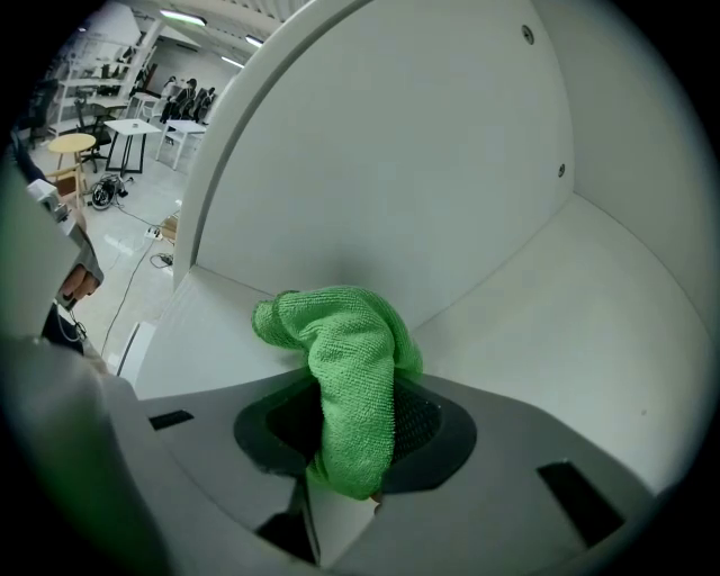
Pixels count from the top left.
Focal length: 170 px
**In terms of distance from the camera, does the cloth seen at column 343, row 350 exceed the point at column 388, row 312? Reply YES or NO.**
NO.

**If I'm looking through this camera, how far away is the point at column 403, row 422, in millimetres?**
Approximately 66 mm.

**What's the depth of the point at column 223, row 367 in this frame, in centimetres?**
Approximately 7.8 cm.

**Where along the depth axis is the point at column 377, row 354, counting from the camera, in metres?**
Approximately 0.078 m.

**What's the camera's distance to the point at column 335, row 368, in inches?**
Approximately 2.8 in.

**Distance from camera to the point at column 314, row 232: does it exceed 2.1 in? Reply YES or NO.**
YES.

